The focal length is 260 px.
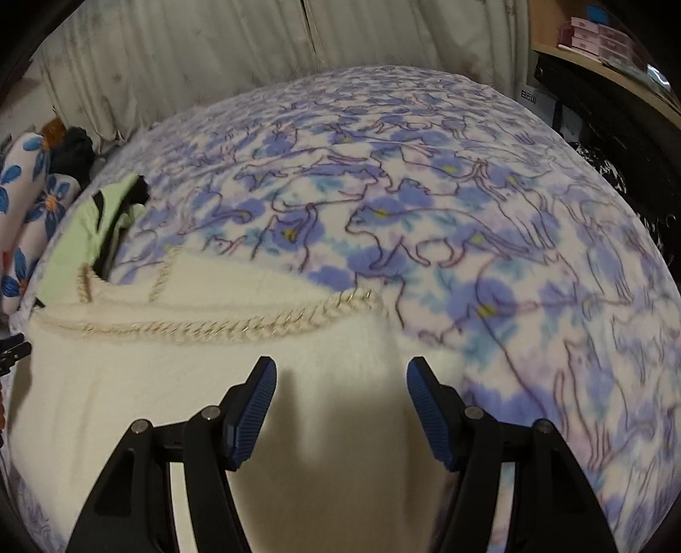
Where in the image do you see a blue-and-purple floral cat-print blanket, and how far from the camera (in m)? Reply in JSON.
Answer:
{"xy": [468, 191], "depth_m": 0.245}

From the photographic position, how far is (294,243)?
0.233 metres

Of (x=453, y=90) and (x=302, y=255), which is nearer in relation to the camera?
(x=302, y=255)

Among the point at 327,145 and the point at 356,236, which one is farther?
the point at 327,145

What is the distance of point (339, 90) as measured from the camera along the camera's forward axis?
0.507 metres

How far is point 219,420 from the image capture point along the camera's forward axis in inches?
2.67

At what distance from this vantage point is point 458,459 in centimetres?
5.6

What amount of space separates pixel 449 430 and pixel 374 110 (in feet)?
1.638

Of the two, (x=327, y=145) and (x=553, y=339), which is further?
(x=327, y=145)

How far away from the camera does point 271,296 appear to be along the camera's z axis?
174 millimetres

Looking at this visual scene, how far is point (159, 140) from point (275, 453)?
3.121 ft

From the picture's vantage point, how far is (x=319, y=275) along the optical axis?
0.210 metres

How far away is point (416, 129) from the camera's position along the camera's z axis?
333mm

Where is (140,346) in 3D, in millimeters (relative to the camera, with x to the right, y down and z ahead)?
(-155, 41, 155)

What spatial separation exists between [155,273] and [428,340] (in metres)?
0.265

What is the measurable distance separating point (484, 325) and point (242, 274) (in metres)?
0.186

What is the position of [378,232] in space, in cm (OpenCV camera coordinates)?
(3.3, -5.4, 22.7)

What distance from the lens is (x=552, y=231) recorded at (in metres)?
0.199
